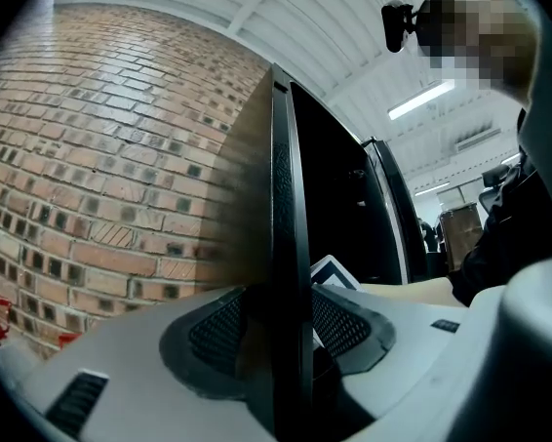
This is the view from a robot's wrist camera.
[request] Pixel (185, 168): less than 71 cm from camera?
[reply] Yes.
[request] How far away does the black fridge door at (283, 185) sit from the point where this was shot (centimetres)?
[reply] Approximately 11.1 cm.
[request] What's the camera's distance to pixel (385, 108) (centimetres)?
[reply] Approximately 155.7 cm.
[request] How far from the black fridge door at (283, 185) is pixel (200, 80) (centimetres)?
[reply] Approximately 81.5 cm.
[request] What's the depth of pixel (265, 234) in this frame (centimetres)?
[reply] Approximately 10.5 cm.
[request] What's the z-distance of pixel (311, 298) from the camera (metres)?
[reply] Approximately 0.101 m.
